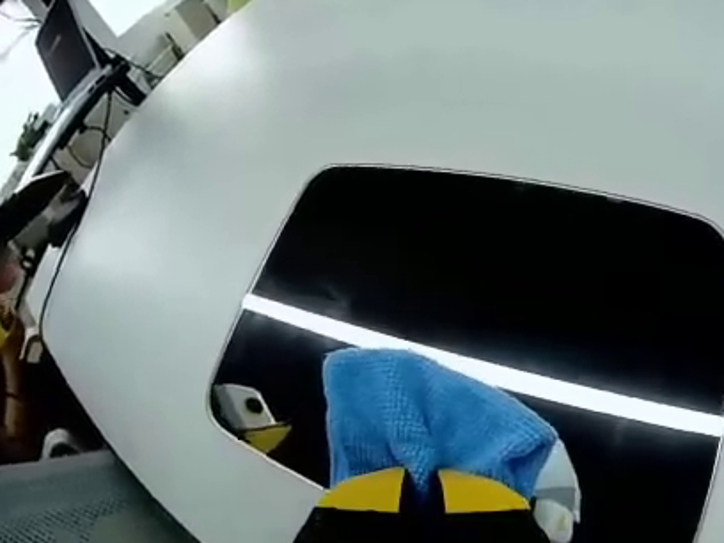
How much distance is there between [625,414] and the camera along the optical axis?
102 mm

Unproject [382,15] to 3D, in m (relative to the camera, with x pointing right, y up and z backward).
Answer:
(0.015, 0.292, -0.352)

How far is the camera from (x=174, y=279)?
0.804ft

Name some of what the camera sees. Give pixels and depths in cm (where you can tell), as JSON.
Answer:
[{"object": "rectangular mirror", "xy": [522, 299]}, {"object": "white round table", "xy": [558, 68], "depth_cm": 20.8}, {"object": "blue cleaning cloth", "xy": [424, 419], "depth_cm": 10.4}]

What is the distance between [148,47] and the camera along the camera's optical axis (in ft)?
11.447

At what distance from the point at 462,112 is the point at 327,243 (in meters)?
0.119

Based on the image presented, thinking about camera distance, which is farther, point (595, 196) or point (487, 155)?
point (487, 155)

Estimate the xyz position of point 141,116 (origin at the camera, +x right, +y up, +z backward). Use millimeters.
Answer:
(-414, 294, -564)

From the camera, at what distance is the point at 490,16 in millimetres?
276

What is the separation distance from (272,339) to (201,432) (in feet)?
0.220

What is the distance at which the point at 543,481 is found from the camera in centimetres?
10.2

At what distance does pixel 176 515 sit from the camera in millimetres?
157

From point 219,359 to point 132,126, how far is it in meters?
0.595

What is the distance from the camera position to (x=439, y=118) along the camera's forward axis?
21.9 centimetres

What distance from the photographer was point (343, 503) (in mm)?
78

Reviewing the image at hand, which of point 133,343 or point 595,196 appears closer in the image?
point 595,196

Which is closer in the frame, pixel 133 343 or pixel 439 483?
pixel 439 483

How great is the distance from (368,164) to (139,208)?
266 millimetres
